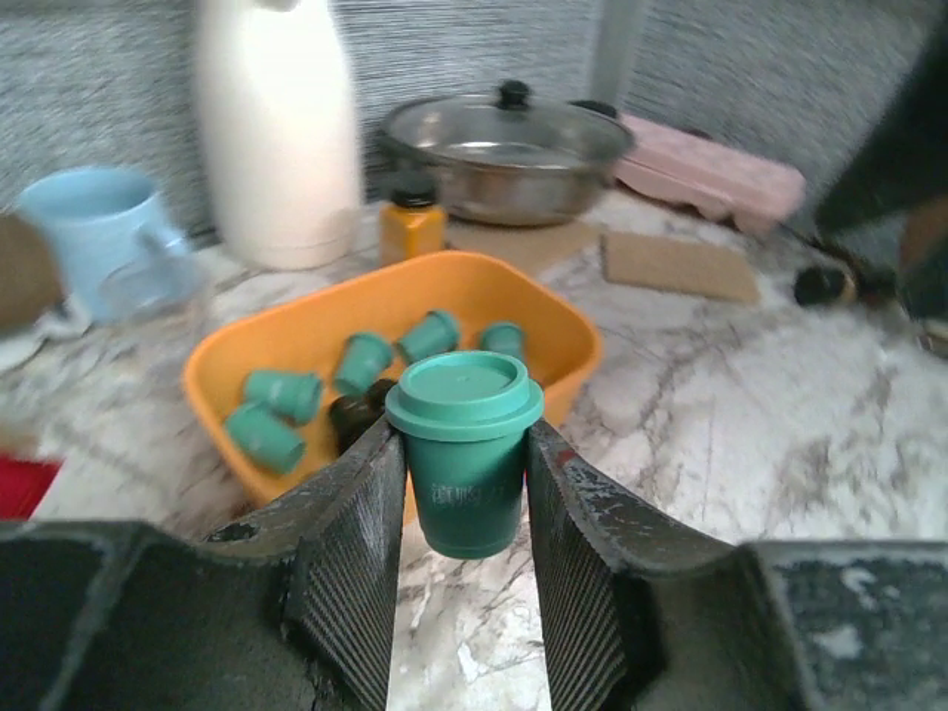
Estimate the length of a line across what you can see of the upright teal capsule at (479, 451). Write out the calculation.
Physical size ≈ 4.9 cm
Endpoints: (448, 353), (509, 544)
Apparent size = √((509 − 448)² + (544 − 353)²) = 201 px
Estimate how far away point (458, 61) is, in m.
0.711
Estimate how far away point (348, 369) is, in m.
0.394
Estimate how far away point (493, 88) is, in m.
0.766
